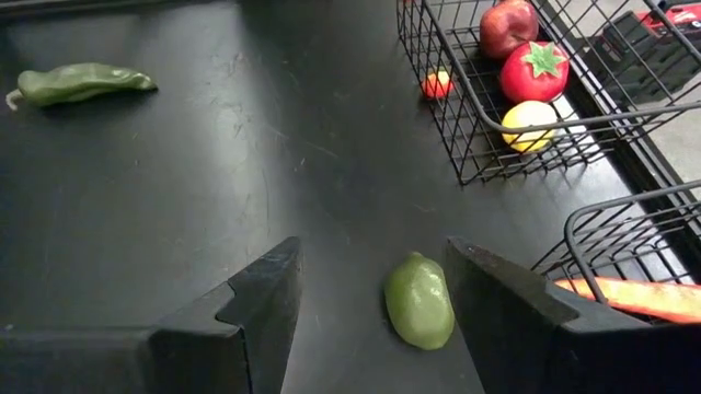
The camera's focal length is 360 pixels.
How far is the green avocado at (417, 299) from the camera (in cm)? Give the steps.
True span ≈ 7.3 cm
Opposite edges: (406, 257), (430, 349)
Span in pixels = √((430 − 406)² + (349 − 257)²) = 95 px
Depth = focal length × true span ÷ span in pixels = 360 × 7.3 ÷ 95 = 27.7 cm
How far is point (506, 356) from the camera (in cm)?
7.3
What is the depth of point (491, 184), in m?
0.38
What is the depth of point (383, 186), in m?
0.37
